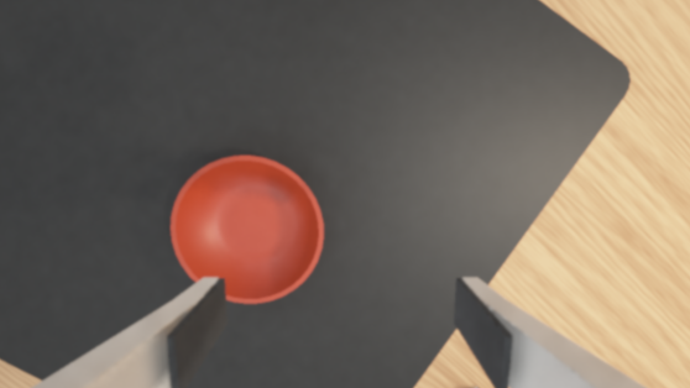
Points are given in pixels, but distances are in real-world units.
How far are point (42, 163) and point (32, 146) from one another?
1.3 centimetres

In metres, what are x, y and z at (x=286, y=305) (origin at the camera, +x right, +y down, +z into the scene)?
(-0.045, 0.085, 0.257)

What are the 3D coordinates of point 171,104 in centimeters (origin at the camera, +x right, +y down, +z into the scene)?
(-12.0, -6.1, 23.5)

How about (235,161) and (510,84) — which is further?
(510,84)

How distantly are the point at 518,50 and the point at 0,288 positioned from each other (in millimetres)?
411

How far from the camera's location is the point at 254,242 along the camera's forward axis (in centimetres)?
24.6

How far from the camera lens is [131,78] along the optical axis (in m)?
0.23

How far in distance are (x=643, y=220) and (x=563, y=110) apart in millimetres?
106

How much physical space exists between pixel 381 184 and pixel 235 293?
0.413ft

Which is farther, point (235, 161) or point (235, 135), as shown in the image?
point (235, 135)

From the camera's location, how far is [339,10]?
0.752 feet

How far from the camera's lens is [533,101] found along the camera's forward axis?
24.0 centimetres

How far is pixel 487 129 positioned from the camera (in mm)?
242

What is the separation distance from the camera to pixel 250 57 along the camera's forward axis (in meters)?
0.23

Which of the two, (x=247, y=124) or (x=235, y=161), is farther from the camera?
(x=247, y=124)

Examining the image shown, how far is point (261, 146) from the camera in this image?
24.0 cm

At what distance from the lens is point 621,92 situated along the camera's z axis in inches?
9.45

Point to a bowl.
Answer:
[247, 227]
